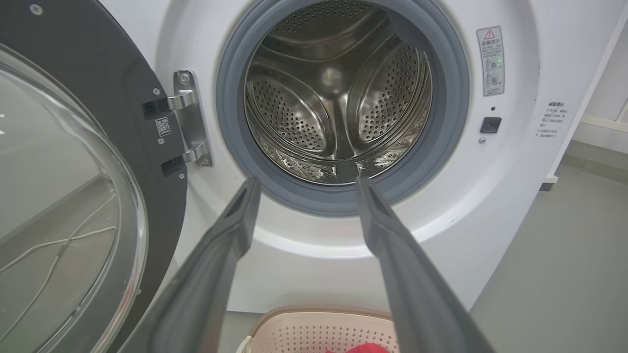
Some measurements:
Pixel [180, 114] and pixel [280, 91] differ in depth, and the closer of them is pixel [180, 114].
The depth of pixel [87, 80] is eight inches.
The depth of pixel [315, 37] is twenty-four inches.
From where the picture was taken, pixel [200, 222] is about sixteen inches away.
